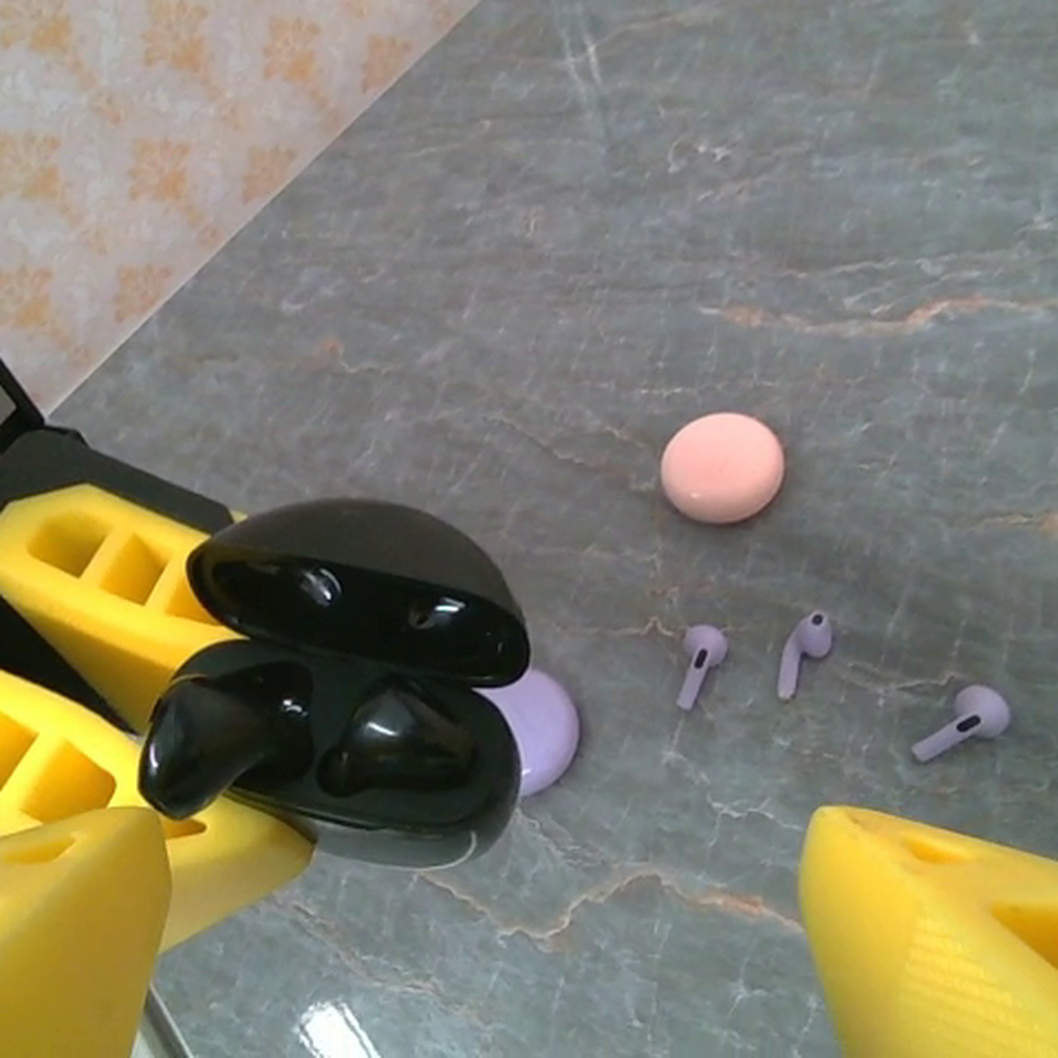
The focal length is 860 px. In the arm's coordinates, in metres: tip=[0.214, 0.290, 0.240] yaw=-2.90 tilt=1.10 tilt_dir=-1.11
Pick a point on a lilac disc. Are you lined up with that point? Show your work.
Lilac disc: at (538, 730)
Going straight down, the gripper lands at: (757, 1016)
Gap right in the picture ~ -0.060 m
Gap up in the picture ~ 0.093 m
Picture right, in the arm's axes = (cos(yaw), sin(yaw)) = (cos(-2.90), sin(-2.90)) = (-0.971, -0.239)
Picture up, in the arm's axes = (-sin(yaw), cos(yaw)) = (0.239, -0.971)
Move = gap right * picture right + gap up * picture up = -0.060 * (-0.971, -0.239) + 0.093 * (0.239, -0.971) = (0.080, -0.076) m
Target = tip + move = (0.214, 0.290) + (0.080, -0.076) = (0.294, 0.214) m
Distance to move = sqrt(0.080**2 + (-0.076)**2) = 0.110 m
Lined up (within 0.02 m)? 0.110 >= 0.02, so no
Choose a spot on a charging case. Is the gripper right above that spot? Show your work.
Charging case: at (408, 823)
Going straight down, the gripper lands at: (757, 1016)
Gap right in the picture ~ -0.012 m
Gap up in the picture ~ 0.005 m
Picture right, in the arm's axes = (cos(yaw), sin(yaw)) = (cos(-2.90), sin(-2.90)) = (-0.971, -0.239)
Picture up, in the arm's axes = (-sin(yaw), cos(yaw)) = (0.239, -0.971)
Move = gap right * picture right + gap up * picture up = -0.012 * (-0.971, -0.239) + 0.005 * (0.239, -0.971) = (0.013, -0.002) m
Target = tip + move = (0.214, 0.290) + (0.013, -0.002) = (0.227, 0.288) m
Distance to move = sqrt(0.013**2 + (-0.002)**2) = 0.013 m
Lined up (within 0.02 m)? 0.013 < 0.02, so yes
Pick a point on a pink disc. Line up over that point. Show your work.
Pink disc: at (726, 468)
Going straight down, the gripper lands at: (757, 1016)
Gap right in the picture ~ 0.024 m (as if seen from straight overhead; perspective puts the point's pixel left of the landing spot)
Gap up in the picture ~ 0.190 m
Picture right, in the arm's axes = (cos(yaw), sin(yaw)) = (cos(-2.90), sin(-2.90)) = (-0.971, -0.239)
Picture up, in the arm's axes = (-sin(yaw), cos(yaw)) = (0.239, -0.971)
Move = gap right * picture right + gap up * picture up = 0.024 * (-0.971, -0.239) + 0.190 * (0.239, -0.971) = (0.022, -0.190) m
Target = tip + move = (0.214, 0.290) + (0.022, -0.190) = (0.236, 0.100) m
Distance to move = sqrt(0.022**2 + (-0.190)**2) = 0.191 m
Lined up already (within 0.02 m)? 0.191 >= 0.02, so no
